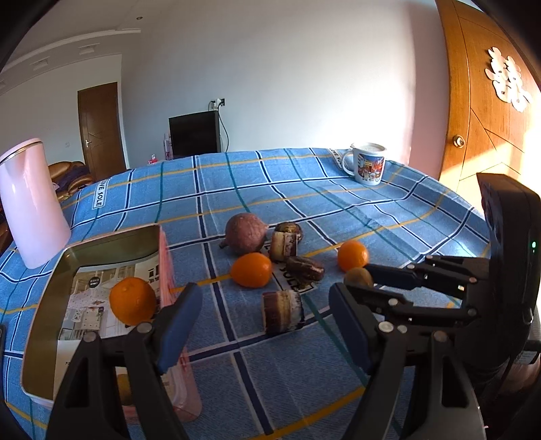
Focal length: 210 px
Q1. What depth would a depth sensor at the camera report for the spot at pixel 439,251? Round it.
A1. Roughly 9 inches

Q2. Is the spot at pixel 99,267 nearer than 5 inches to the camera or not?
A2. No

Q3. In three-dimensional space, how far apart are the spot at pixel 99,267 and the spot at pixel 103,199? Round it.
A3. Roughly 9 inches

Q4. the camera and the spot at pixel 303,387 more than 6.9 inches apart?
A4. No

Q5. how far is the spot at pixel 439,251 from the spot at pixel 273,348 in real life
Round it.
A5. Roughly 11 inches

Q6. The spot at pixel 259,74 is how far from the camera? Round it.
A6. Roughly 48 inches

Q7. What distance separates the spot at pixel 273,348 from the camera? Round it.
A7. Roughly 6 inches

